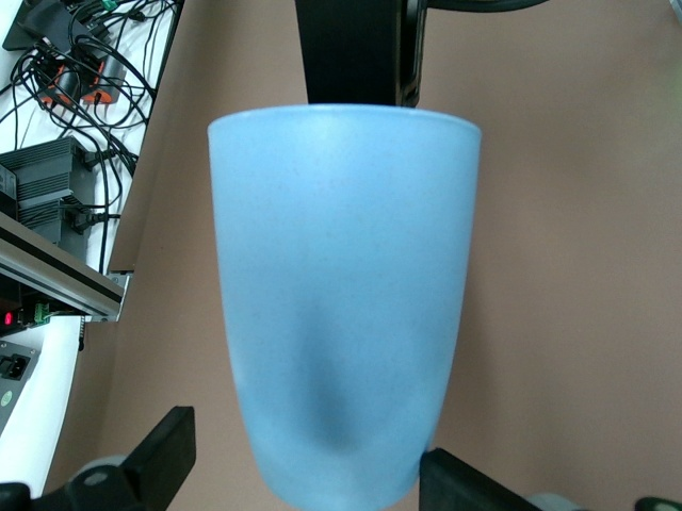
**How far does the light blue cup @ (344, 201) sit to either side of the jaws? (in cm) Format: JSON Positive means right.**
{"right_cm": 1.1}

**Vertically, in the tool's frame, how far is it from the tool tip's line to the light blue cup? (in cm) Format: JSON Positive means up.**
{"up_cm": 8.2}

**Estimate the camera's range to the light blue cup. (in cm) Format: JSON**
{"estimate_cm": 10.4}

